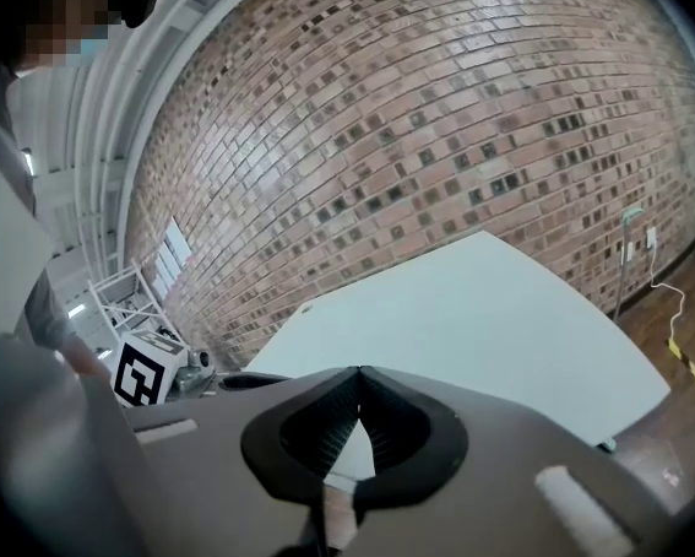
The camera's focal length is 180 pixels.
Quick one: how much further out is the spot at pixel 319,244 than the spot at pixel 218,376?
1) 52.9cm
2) 16.4cm
3) 9.1cm
4) 29.4cm
1) 52.9cm
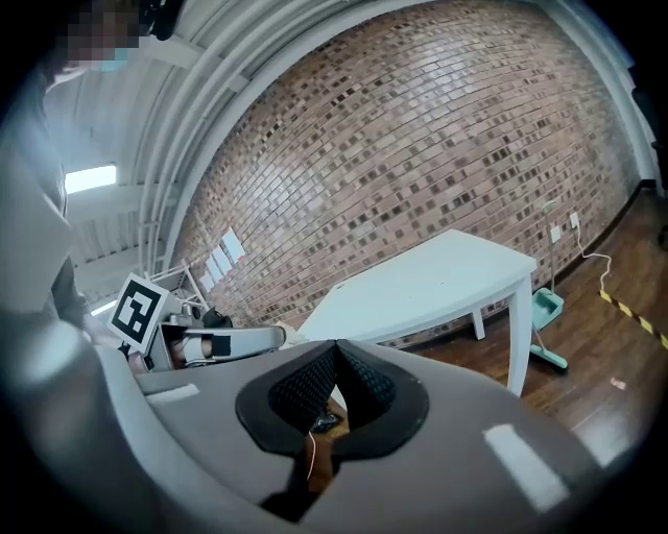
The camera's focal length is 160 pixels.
Quick one: how much further out is the spot at pixel 216,282 than the spot at pixel 335,274?
1) 28.4cm
2) 56.2cm
2) 56.2cm
